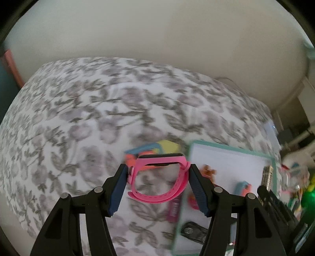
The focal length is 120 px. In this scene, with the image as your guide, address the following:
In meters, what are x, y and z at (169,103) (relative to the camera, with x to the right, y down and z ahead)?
(0.033, -0.079, 0.298)

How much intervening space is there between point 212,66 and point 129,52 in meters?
0.328

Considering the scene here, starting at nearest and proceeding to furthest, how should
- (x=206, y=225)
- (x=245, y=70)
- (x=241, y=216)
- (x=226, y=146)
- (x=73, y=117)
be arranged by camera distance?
(x=241, y=216) < (x=206, y=225) < (x=226, y=146) < (x=73, y=117) < (x=245, y=70)

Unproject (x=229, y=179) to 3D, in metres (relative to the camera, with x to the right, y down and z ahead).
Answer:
(0.165, 0.100, 0.226)

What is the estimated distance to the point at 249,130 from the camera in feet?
0.977

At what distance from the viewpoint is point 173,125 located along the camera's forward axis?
0.901ft

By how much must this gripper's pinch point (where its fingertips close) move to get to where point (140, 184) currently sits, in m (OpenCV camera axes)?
(-0.031, 0.057, 0.083)

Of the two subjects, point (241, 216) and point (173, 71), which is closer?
point (241, 216)

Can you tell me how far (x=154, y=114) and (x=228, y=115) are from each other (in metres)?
0.218

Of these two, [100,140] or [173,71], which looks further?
[173,71]

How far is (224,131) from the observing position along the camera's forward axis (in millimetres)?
283

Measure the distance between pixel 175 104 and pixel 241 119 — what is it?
22.0cm

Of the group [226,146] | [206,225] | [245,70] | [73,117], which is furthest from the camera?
[245,70]

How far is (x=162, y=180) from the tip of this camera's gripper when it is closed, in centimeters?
10.5

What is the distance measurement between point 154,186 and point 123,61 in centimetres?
42.5

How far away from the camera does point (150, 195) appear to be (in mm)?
206

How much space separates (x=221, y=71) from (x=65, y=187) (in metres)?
0.603

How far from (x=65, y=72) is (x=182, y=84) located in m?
0.472

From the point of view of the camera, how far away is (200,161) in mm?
240

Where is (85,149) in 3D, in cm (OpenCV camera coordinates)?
(-15.4, 3.1, 22.9)

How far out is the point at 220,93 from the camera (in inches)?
13.69

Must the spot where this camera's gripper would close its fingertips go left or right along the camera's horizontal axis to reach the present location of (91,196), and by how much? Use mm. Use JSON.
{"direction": "left", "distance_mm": 43}

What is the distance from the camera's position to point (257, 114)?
336mm

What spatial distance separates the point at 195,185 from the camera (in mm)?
93

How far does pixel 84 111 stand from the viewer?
0.268 meters

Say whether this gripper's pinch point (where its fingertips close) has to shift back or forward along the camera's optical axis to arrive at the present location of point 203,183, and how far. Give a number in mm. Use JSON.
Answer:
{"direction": "back", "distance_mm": 49}

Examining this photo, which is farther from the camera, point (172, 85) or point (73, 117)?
point (172, 85)
